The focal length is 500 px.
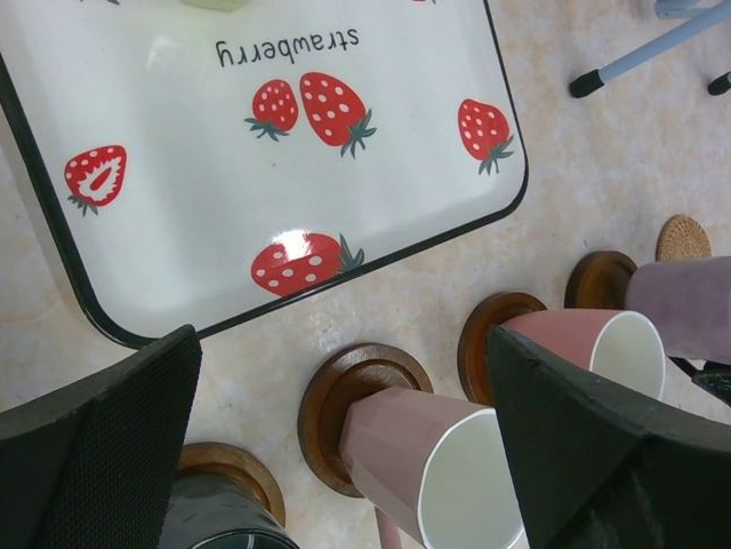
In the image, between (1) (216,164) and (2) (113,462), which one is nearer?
(2) (113,462)

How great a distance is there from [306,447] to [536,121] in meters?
0.345

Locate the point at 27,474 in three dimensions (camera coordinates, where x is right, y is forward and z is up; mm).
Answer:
(-46, 65, -27)

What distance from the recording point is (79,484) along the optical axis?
0.078 metres

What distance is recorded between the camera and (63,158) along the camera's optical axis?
0.871 ft

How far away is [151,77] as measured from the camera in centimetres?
29.0

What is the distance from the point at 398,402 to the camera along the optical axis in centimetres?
30.0

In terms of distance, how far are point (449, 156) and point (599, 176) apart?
0.191 m

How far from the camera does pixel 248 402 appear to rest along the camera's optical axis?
0.321 meters

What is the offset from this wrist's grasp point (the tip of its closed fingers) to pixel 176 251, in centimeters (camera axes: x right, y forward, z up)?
(-10.9, 14.7, 3.4)

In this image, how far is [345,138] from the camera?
355 millimetres

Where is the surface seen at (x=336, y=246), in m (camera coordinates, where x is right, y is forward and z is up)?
(-0.021, 0.350, 0.020)

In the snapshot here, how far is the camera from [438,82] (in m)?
0.396

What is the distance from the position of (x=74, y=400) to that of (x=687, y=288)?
457 mm

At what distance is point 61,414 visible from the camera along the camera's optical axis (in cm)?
7.8

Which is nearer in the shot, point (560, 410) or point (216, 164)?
point (560, 410)

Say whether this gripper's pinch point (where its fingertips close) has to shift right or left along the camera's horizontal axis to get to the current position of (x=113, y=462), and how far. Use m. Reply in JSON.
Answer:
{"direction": "left", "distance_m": 0.040}

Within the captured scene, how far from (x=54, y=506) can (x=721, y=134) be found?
0.749m

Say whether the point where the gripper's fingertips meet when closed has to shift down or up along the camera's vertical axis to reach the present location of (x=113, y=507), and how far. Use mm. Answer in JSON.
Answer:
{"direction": "down", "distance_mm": 24}

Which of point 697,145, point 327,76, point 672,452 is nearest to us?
point 672,452

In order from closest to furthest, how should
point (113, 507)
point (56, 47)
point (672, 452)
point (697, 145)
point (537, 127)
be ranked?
point (672, 452) → point (113, 507) → point (56, 47) → point (537, 127) → point (697, 145)

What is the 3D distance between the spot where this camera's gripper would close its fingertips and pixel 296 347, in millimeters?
195

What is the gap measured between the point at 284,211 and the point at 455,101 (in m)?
0.176

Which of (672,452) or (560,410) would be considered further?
(560,410)

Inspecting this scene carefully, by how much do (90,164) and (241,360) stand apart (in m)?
0.148

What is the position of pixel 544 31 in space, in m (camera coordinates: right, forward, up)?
(0.165, 0.462, 0.225)

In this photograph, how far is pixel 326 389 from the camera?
0.337 meters
